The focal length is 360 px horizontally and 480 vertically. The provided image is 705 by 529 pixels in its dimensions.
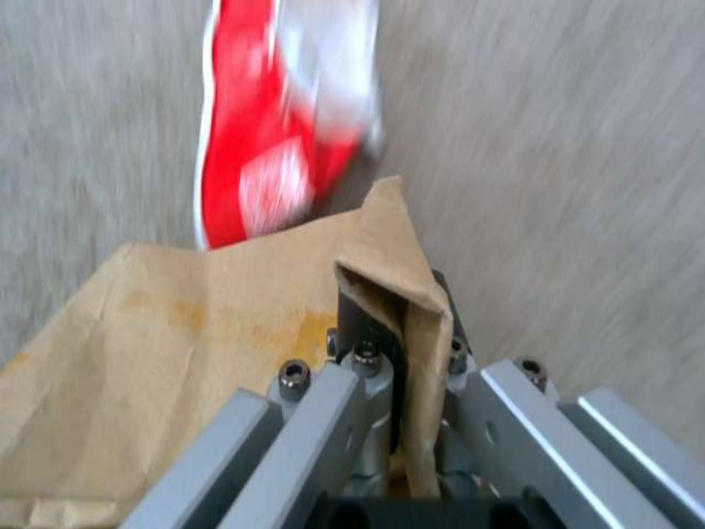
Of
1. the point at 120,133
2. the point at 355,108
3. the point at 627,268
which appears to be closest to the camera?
the point at 627,268

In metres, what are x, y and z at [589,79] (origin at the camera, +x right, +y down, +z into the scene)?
(0.108, -0.064, 0.162)

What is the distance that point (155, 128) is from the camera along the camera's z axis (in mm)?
205

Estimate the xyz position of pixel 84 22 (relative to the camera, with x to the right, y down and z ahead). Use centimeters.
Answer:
(-17.7, -12.0, 23.3)

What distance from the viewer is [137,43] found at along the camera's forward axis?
8.67 inches

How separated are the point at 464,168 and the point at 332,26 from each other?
0.081 meters

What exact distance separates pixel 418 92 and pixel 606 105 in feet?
0.274

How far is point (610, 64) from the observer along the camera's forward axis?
0.533 feet

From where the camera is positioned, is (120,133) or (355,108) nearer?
(355,108)

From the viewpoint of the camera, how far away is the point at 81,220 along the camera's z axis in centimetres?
20.4

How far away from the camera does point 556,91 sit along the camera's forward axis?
0.164 meters

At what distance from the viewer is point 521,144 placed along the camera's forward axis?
0.161 metres

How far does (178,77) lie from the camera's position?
0.688 feet

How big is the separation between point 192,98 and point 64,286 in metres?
0.107

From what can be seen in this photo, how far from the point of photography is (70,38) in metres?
0.231

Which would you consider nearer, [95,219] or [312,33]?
[312,33]

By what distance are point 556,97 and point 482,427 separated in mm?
134

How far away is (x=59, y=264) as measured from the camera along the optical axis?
201 mm

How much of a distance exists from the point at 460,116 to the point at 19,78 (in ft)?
0.911

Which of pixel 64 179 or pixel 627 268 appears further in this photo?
pixel 64 179

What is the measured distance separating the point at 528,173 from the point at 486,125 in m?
0.026

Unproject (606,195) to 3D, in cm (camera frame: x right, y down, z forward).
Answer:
(10.6, -2.2, 14.9)

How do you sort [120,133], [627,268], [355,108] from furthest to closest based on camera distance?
1. [120,133]
2. [355,108]
3. [627,268]
